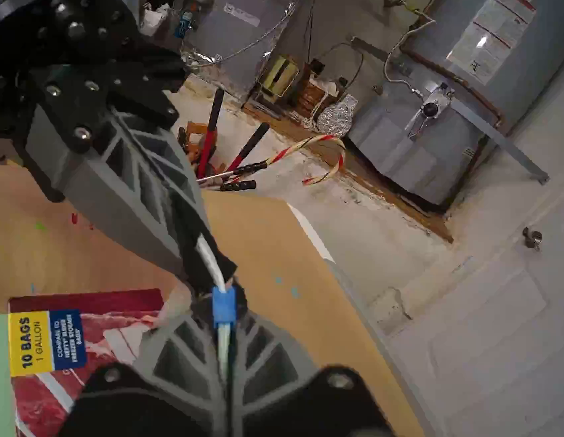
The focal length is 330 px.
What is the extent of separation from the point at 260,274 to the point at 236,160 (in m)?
0.836

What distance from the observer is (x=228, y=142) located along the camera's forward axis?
1.283 metres

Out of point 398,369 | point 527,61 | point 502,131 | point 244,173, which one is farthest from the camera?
point 502,131

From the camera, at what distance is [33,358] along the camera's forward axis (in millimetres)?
166

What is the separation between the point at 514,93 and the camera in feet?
4.265

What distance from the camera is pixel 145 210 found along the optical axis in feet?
0.340

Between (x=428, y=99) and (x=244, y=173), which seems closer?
(x=244, y=173)

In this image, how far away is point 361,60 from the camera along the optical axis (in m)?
1.586

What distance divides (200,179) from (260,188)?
33.7cm

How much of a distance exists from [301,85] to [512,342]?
133.6cm

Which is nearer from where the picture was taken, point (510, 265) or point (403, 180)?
point (510, 265)

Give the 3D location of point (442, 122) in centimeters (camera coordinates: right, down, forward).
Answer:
(65.4, -38.4, 133.9)

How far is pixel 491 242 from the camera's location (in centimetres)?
136.9

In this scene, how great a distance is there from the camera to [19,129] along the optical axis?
0.342ft

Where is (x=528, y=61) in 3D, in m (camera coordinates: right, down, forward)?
(1.013, -0.625, 1.219)

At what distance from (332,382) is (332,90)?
5.197 ft

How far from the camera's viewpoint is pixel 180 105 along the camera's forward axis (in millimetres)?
1226

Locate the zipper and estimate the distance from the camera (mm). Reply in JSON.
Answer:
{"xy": [223, 307], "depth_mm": 110}
